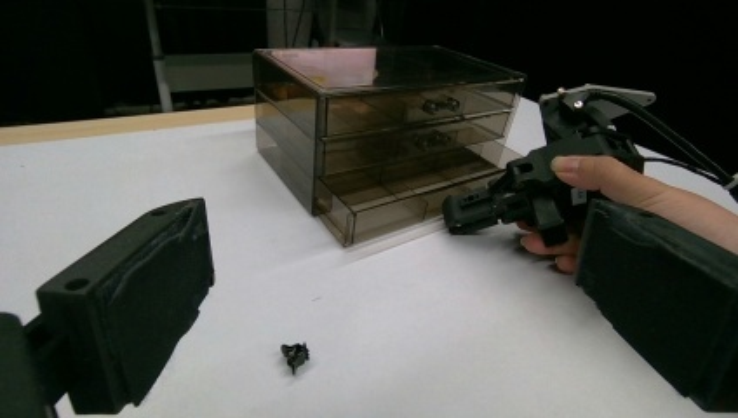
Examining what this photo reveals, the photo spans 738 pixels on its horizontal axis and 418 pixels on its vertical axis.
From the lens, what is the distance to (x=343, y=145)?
0.960 feet

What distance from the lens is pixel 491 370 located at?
216 millimetres

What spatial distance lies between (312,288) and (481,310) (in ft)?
0.373

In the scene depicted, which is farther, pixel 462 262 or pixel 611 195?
pixel 462 262

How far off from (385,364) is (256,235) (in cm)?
13.9

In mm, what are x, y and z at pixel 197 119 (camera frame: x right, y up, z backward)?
(-218, 114, -479)

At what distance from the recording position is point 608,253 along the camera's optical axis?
0.266ft

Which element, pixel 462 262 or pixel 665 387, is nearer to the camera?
pixel 665 387

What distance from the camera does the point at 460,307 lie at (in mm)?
252

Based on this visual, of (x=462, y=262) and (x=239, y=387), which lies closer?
(x=239, y=387)

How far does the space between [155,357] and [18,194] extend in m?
0.323

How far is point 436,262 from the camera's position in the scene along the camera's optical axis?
288 millimetres

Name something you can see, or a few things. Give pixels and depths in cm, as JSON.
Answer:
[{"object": "small black clip", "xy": [295, 356], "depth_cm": 20.0}]

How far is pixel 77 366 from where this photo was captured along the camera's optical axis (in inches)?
2.39

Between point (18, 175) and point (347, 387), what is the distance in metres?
0.329

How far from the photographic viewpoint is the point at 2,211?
0.901 feet

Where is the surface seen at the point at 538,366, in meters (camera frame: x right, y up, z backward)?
(0.100, -0.093, -0.221)

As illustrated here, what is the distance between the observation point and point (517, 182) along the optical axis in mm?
270
